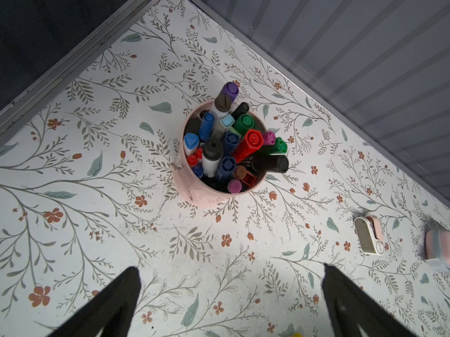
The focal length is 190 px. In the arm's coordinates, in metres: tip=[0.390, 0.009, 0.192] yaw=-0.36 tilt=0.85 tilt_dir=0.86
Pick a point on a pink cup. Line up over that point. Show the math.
Pink cup: pixel (184, 173)
Spot straight below the gripper: (181, 249)
Offset right in the image ≈ -0.017 m
Offset up in the image ≈ 0.067 m
Image right, in the arm's axes = (cos(yaw), sin(yaw)) = (cos(-0.36), sin(-0.36)) = (0.936, -0.352)
Image up, in the arm's axes = (-sin(yaw), cos(yaw)) = (0.352, 0.936)
Move = offset right × image right + offset up × image up = -0.017 × (0.936, -0.352) + 0.067 × (0.352, 0.936) = (0.008, 0.069) m
Target = tip + move = (0.390, 0.009) + (0.008, 0.069) = (0.398, 0.078) m
Length of the move = √(0.008² + 0.069²) = 0.069 m
Lined up to begin with (within 0.02 m)? 0.069 ≥ 0.02, so no
